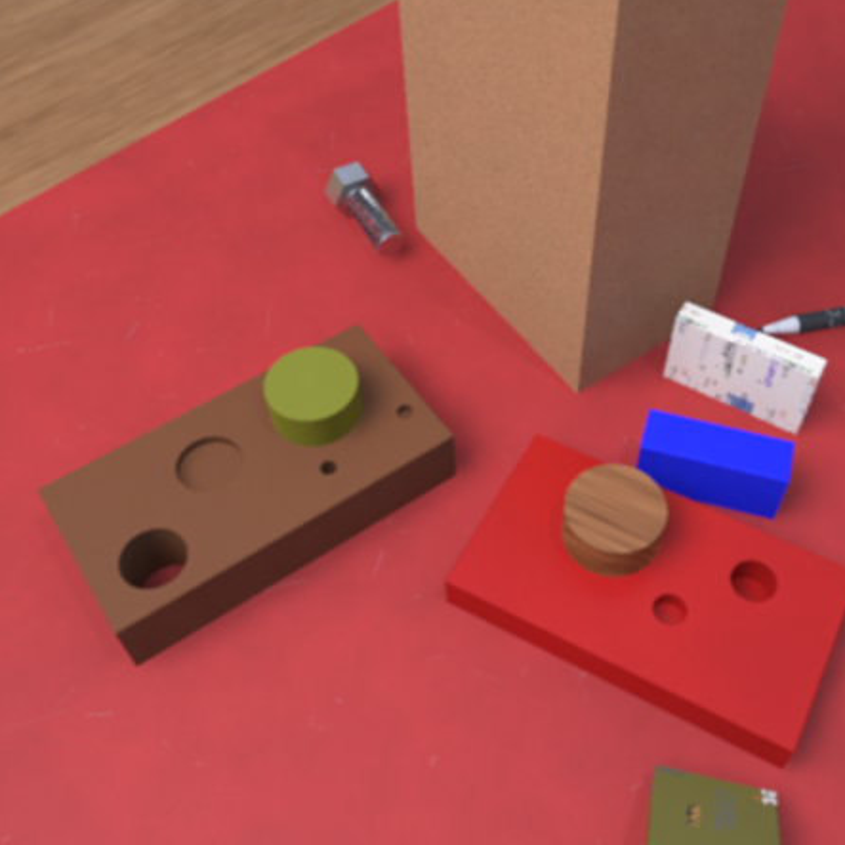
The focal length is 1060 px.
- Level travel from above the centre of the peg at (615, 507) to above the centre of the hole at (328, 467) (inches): 5 inches
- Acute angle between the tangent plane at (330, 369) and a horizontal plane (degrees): 0°
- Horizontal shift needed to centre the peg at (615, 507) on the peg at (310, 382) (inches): 6 inches
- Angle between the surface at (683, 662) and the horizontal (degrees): 0°
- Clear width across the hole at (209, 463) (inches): 1 inch
